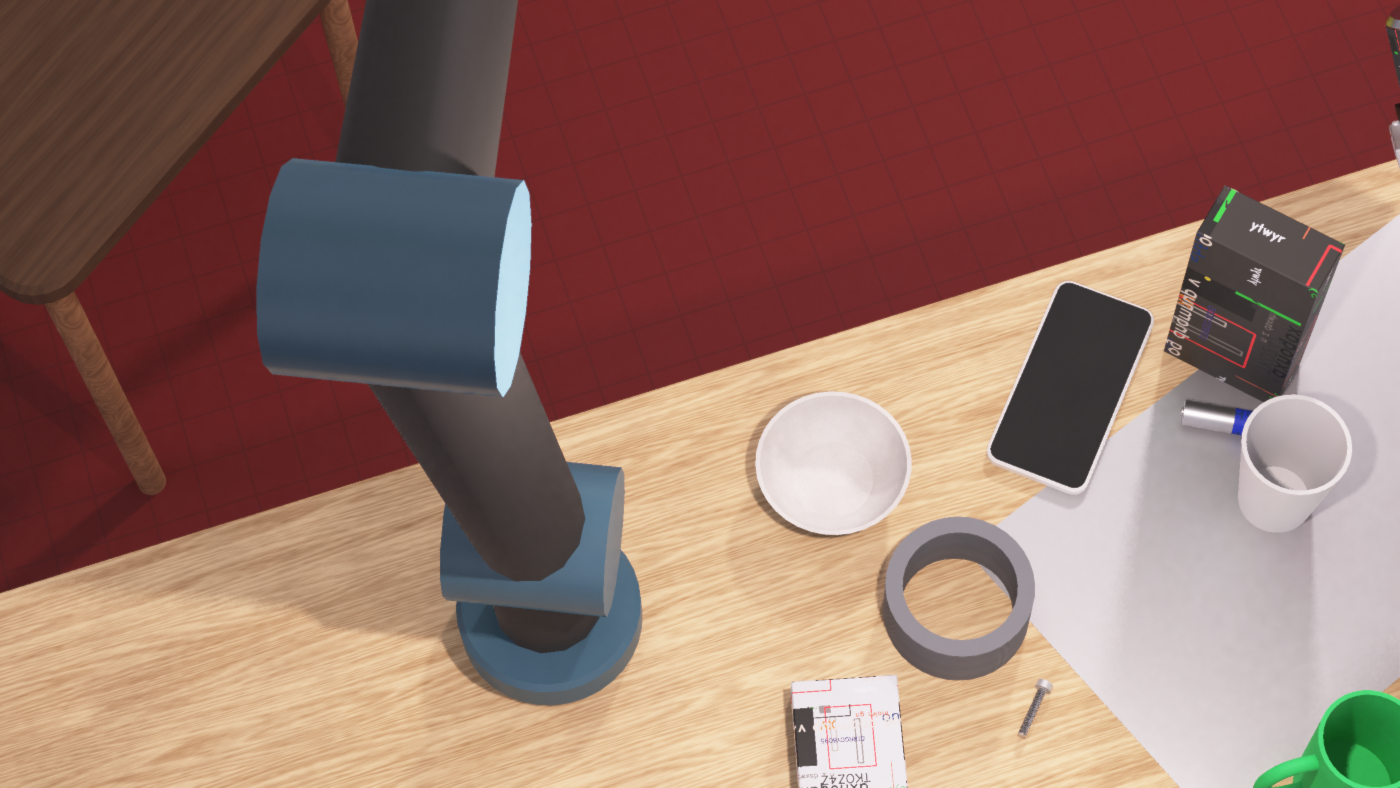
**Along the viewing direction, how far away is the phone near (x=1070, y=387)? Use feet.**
approx. 6.6 feet

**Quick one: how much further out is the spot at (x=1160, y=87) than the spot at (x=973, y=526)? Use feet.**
approx. 3.7 feet

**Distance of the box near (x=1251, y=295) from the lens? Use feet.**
approx. 6.2 feet

